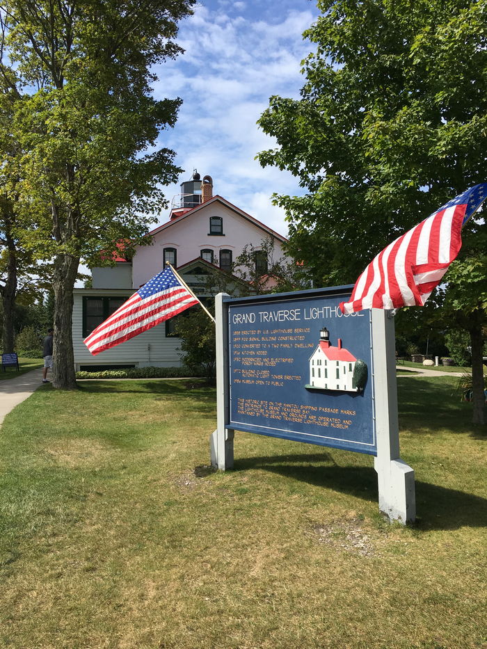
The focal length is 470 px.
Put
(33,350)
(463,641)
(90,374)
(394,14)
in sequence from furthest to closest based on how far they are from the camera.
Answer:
(33,350) > (90,374) > (394,14) > (463,641)

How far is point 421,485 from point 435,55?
791 centimetres

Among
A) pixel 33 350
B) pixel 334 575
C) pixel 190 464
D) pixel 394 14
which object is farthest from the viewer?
pixel 33 350

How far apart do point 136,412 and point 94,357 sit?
12.6 meters

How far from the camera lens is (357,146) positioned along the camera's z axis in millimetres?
10422

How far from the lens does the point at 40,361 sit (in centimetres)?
3375

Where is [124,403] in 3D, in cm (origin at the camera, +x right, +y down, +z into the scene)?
(-353, 232, 1377)

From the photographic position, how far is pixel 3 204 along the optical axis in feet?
84.6

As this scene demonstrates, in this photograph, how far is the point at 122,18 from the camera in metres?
16.2

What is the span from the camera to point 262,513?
17.4ft

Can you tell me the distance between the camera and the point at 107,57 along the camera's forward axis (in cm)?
1648

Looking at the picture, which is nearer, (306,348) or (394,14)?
(306,348)

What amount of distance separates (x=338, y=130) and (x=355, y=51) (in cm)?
190

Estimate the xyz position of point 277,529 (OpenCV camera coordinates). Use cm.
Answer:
(36, 213, 484)

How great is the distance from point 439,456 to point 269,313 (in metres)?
4.18

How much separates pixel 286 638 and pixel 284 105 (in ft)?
35.5

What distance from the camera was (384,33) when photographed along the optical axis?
10.1 metres

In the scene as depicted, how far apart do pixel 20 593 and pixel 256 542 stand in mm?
2077

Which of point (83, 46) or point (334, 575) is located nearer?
point (334, 575)

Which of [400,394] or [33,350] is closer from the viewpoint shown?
[400,394]

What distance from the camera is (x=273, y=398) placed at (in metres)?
6.15

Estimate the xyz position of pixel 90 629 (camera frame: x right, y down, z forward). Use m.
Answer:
(-1.05, 2.11, 3.21)

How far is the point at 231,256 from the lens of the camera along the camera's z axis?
29.5 m
